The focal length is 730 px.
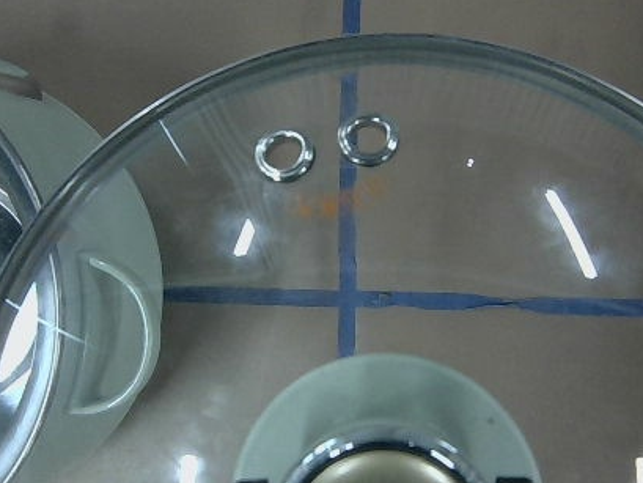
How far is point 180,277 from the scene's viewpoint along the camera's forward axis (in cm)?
43.0

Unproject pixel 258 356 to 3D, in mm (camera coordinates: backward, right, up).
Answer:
(-430, -37, -68)

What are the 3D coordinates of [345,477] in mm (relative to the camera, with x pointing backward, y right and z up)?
(-140, 5, -45)

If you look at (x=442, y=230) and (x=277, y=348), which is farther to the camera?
(x=277, y=348)

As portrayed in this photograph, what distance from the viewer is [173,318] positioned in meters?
0.44

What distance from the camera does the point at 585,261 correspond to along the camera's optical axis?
39.0 cm

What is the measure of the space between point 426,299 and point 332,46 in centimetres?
23.8

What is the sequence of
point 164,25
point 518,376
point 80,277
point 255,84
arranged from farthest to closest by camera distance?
point 164,25, point 518,376, point 80,277, point 255,84

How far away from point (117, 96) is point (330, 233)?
157 mm

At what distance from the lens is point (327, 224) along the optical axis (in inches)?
15.76

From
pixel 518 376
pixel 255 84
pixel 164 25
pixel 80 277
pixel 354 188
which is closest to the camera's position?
pixel 255 84

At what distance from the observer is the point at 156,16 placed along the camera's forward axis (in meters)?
0.44

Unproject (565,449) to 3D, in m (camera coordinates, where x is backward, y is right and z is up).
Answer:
(-0.406, 0.136, -0.116)

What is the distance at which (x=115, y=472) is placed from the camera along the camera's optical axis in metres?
0.44

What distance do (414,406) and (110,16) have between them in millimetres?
362

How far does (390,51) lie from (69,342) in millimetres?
197

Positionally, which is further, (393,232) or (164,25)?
(164,25)

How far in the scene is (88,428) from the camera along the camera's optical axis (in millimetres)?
356

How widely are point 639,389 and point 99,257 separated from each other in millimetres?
292

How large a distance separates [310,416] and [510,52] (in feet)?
0.36

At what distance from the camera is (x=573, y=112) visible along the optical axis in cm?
20.9

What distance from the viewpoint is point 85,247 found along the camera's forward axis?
0.32 m

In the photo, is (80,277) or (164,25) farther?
(164,25)
